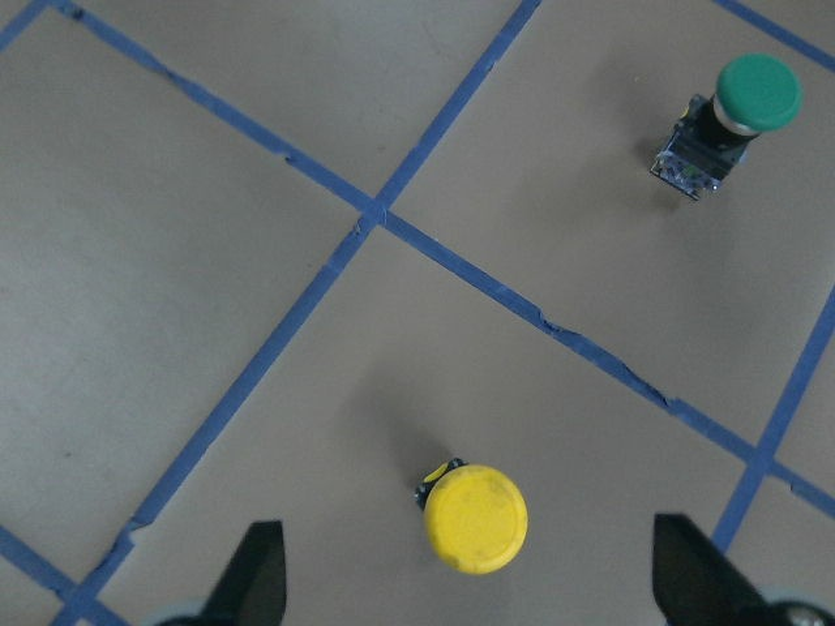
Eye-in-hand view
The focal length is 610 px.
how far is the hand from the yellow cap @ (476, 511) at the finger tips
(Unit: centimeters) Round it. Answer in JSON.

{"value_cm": 8}

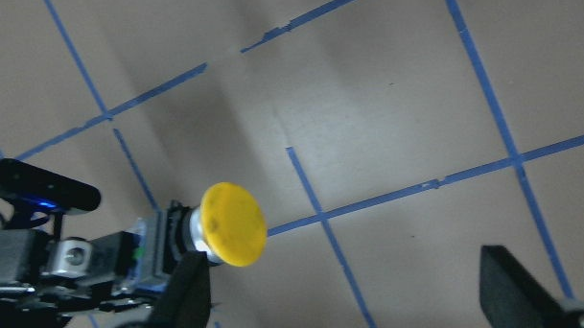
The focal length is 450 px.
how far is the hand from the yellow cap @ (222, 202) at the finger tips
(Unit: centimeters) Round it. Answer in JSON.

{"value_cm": 23}

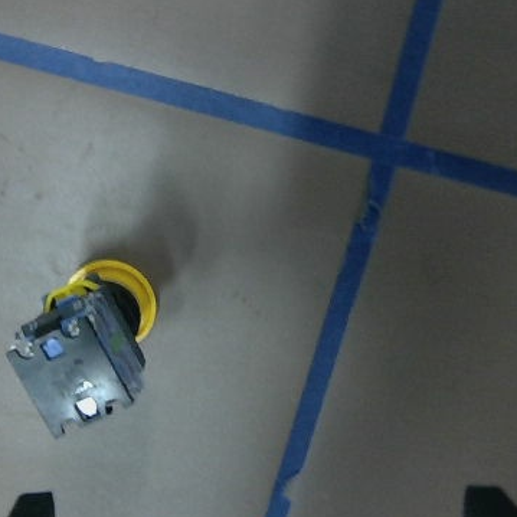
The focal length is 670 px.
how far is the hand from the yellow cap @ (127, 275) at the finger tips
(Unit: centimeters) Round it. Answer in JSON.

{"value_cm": 13}

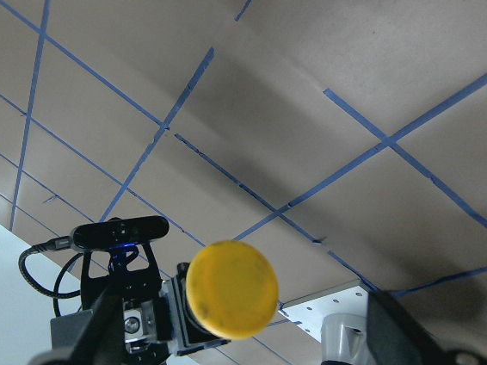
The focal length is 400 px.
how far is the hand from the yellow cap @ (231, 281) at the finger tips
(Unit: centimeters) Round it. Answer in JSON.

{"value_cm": 1}

